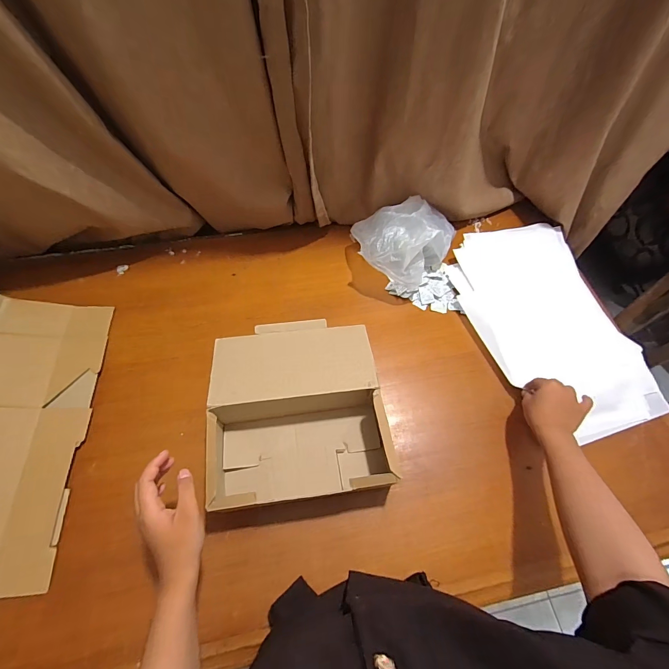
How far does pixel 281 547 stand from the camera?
512 mm

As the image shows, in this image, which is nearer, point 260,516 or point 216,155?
point 260,516

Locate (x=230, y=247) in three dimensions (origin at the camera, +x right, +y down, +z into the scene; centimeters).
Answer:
(-24.1, -20.3, 79.5)

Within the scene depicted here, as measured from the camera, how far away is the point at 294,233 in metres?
0.808

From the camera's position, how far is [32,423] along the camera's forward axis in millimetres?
568

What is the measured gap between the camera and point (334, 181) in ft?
2.292

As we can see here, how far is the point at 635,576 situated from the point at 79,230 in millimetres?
965

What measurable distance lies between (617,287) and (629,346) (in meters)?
1.203

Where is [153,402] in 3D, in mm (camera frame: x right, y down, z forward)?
(-327, 122, 618)

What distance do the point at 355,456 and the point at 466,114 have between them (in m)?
0.578

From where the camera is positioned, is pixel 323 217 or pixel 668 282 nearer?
pixel 323 217

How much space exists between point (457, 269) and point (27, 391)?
84.7 cm

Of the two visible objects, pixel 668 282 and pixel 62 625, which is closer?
pixel 62 625

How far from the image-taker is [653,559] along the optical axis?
33.2 centimetres

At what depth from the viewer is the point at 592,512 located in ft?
1.267

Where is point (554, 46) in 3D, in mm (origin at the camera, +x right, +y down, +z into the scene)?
(358, -469, 558)

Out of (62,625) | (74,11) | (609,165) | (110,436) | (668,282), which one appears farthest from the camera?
(668,282)

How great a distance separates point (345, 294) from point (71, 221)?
0.547m

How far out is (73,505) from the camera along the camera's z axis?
53.2 centimetres

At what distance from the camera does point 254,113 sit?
1.770 ft

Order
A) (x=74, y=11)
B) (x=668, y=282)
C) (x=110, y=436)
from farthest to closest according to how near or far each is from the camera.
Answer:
(x=668, y=282) → (x=110, y=436) → (x=74, y=11)

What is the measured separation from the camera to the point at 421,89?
0.515 metres

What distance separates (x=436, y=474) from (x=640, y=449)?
0.366m
